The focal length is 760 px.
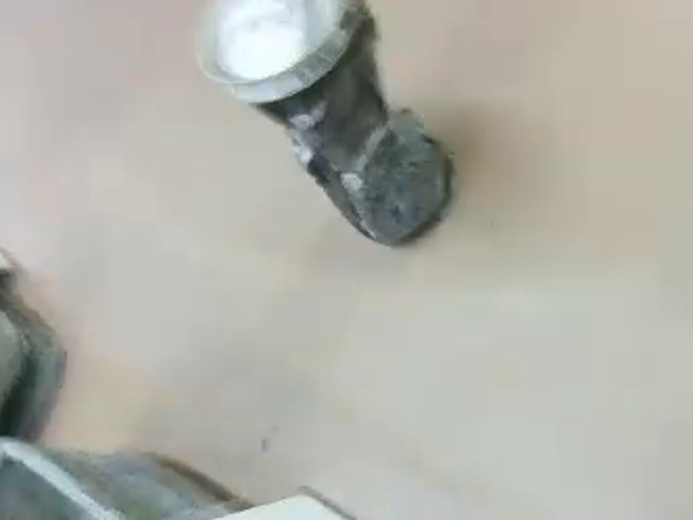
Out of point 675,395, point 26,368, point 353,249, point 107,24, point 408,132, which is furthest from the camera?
point 107,24

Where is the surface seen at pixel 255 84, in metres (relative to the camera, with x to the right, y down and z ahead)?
(-0.030, -0.057, 0.242)

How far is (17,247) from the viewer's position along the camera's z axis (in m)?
0.478

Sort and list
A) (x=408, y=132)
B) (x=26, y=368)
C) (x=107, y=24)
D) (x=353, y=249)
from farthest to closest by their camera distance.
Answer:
(x=107, y=24), (x=26, y=368), (x=353, y=249), (x=408, y=132)

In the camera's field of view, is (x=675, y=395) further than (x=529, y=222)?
No

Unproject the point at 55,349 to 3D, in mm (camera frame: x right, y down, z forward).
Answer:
(-173, 49, 424)

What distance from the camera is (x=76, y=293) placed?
0.435m

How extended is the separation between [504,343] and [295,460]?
0.354ft

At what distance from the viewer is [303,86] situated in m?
0.238

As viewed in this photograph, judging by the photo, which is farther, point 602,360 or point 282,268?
point 282,268

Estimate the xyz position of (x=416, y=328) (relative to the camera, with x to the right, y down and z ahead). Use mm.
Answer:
(30, 30, 326)

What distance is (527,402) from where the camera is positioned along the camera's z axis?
29.4 cm

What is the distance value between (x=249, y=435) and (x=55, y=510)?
0.110 m

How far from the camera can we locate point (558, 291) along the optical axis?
0.303 m

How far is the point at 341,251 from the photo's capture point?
1.168 ft

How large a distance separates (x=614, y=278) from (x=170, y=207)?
0.799ft

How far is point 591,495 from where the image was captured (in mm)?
271

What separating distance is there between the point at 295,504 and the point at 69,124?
319 millimetres

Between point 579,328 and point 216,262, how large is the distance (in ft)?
0.619

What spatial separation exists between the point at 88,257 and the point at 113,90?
0.116 metres

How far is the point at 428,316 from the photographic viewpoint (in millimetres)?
325

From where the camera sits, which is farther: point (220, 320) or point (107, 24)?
point (107, 24)

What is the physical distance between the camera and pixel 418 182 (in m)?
0.316
